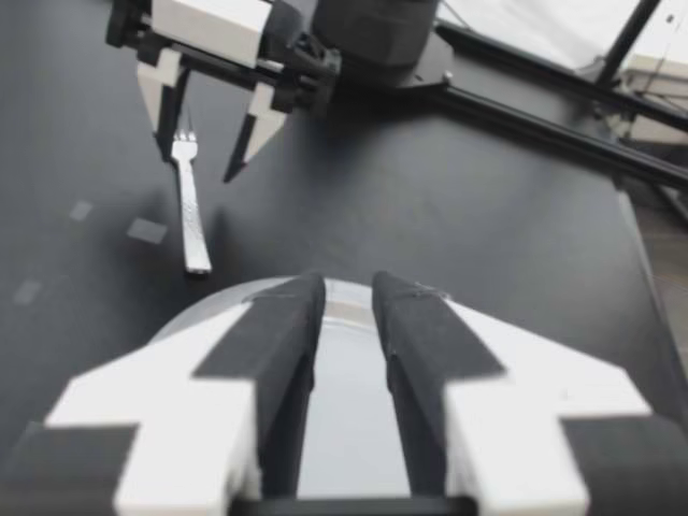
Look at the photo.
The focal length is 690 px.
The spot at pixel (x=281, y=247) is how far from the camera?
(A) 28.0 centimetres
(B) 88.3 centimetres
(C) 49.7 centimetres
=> (C)
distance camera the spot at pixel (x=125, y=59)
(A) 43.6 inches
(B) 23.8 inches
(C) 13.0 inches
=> (B)
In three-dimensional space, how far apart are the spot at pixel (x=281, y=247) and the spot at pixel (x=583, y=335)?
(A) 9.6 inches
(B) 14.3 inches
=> (A)
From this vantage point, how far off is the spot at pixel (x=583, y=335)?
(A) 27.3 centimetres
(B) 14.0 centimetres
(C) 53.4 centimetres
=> (C)
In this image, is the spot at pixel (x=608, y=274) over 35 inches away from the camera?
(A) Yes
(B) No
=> (B)
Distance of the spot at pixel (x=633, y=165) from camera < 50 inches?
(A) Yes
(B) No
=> (A)
